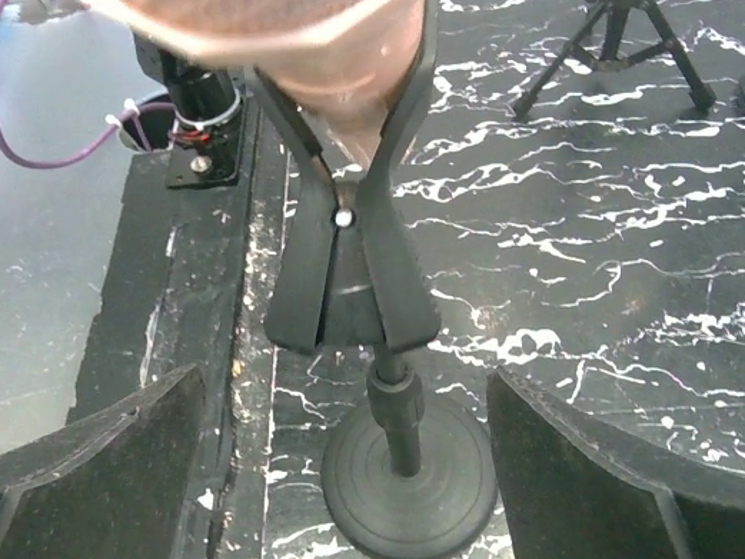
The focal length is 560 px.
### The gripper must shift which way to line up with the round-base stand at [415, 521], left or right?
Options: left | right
right

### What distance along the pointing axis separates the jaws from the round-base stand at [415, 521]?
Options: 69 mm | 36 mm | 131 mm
36 mm

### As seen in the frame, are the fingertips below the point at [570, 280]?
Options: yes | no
yes

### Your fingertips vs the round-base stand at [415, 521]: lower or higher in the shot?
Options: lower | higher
higher

